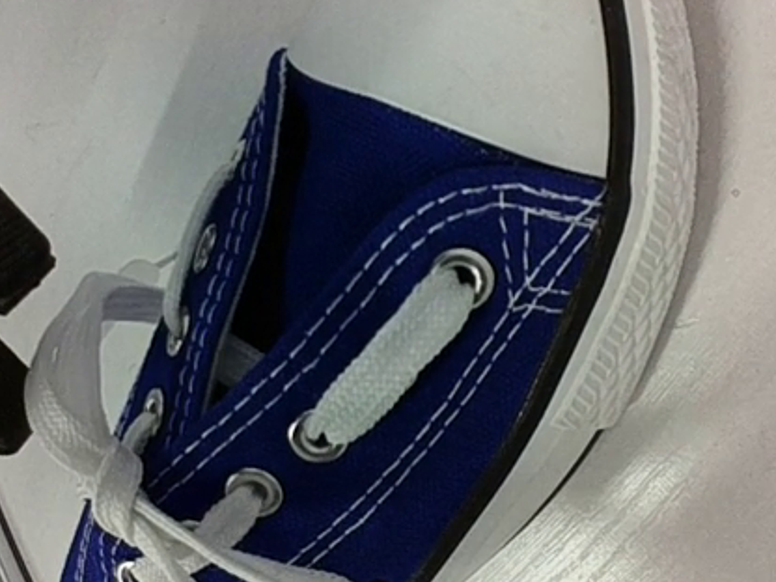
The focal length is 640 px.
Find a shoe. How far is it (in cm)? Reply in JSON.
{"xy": [409, 310], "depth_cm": 9.0}
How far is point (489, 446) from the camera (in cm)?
10.2
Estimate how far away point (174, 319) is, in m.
0.114
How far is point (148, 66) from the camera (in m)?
0.223
